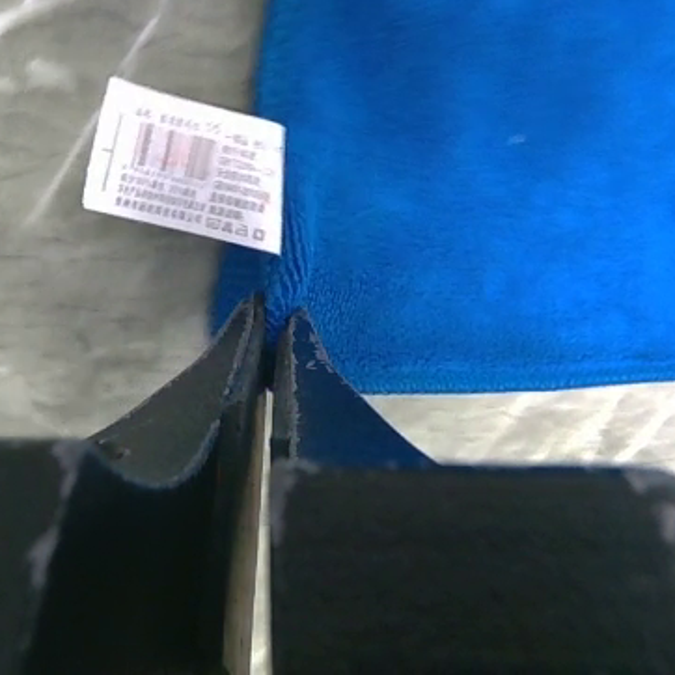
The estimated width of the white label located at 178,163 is 0.03 m.
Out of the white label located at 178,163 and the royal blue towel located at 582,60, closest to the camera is the white label.
